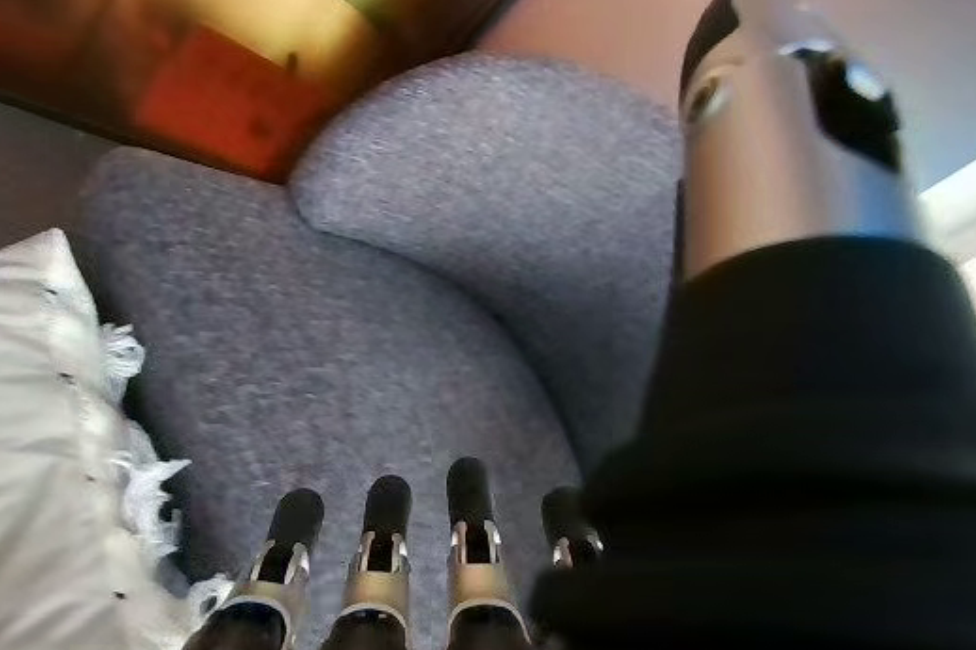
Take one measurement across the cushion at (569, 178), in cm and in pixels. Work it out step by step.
True span ≈ 33.1 cm
Endpoints: (469, 291), (641, 99)
Span in the image = sqrt((641 - 469)^2 + (291 - 99)^2) = 258 px
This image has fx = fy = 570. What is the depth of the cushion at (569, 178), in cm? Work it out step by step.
Distance = focal length * true span / span in the image = 570 * 33.1 / 258 = 73.1 cm
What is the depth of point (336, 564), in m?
0.415
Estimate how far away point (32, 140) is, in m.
0.927
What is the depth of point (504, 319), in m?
0.872
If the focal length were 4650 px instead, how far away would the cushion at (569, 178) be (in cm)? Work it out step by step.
Distance = focal length * true span / span in the image = 4650 * 33.1 / 258 = 596.6 cm
